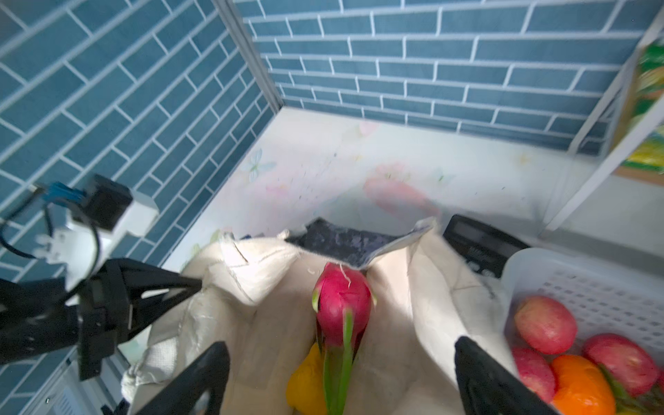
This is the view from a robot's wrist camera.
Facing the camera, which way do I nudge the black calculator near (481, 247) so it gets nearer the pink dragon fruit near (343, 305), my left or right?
Right
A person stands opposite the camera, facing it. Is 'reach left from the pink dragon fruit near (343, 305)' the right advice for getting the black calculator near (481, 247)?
Yes
